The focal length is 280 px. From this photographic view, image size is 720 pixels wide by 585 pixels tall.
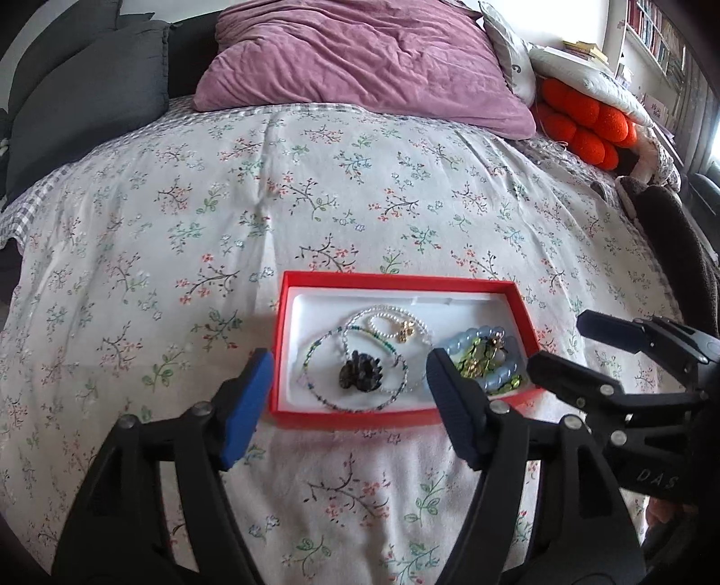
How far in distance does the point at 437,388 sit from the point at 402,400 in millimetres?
59

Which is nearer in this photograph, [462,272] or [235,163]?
[462,272]

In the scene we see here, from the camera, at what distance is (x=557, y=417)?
0.170 metres

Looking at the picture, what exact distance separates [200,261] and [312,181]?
6.06 inches

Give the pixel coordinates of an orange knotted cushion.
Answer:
(585, 121)

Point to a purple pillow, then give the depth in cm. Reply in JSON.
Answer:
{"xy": [360, 58], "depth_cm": 43.4}

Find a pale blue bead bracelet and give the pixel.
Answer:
[499,373]

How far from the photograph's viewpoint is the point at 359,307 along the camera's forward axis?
18.9 cm

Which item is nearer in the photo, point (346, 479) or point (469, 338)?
point (346, 479)

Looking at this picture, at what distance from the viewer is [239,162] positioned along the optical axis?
0.981 feet

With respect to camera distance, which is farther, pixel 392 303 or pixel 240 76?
pixel 240 76

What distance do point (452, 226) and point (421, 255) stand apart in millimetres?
69

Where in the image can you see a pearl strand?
(391, 315)

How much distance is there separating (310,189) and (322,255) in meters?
0.090

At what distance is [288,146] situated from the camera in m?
0.318

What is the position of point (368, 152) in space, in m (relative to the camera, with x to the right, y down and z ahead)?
(0.026, -0.170, 0.332)

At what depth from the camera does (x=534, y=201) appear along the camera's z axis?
1.125 feet

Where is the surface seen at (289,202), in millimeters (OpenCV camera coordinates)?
(-63, -86, 282)

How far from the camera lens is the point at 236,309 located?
213 millimetres

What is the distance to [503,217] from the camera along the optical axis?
0.329 metres

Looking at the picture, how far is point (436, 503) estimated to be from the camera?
138 mm
